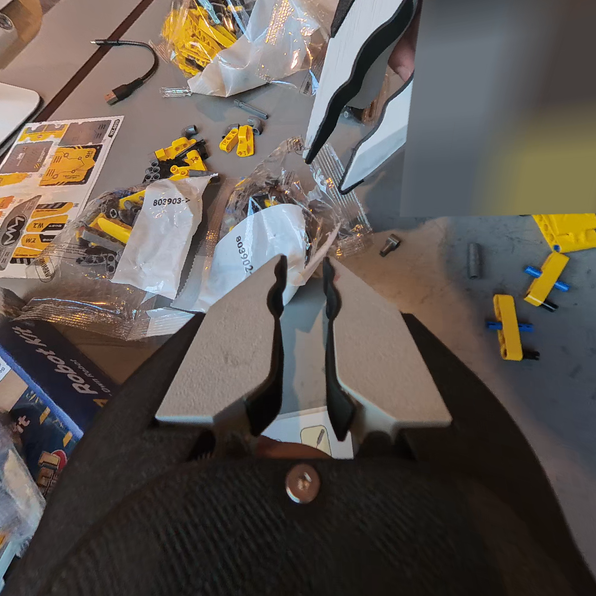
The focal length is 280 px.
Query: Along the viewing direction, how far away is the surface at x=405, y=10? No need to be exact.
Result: 5 inches.
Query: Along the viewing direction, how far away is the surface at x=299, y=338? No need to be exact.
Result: 7 inches.
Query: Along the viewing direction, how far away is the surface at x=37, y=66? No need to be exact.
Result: 14 inches.
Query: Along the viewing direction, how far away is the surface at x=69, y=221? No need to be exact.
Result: 10 inches.
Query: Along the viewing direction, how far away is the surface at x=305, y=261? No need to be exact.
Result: 6 inches.
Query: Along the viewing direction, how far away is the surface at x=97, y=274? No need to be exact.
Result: 9 inches.
